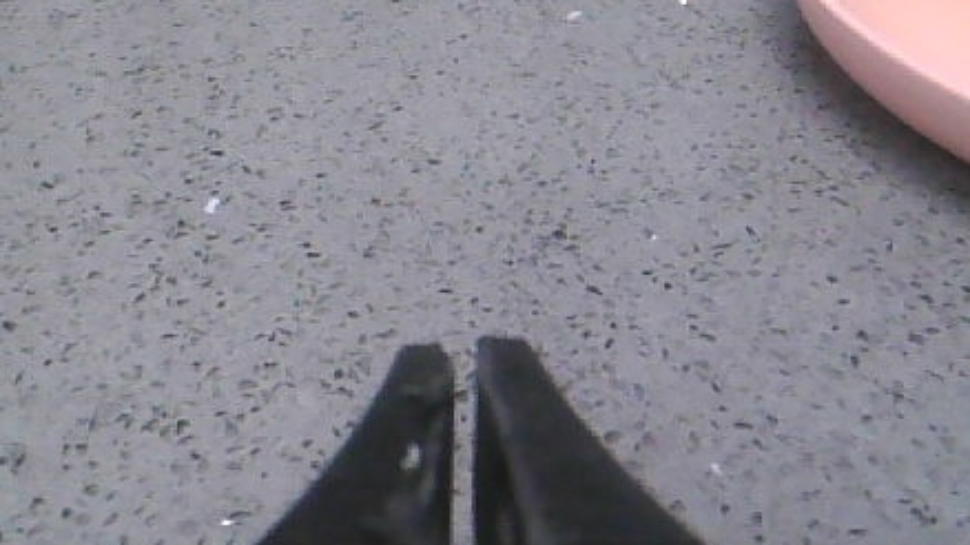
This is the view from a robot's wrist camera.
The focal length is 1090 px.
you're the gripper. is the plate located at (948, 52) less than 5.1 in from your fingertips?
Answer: nope
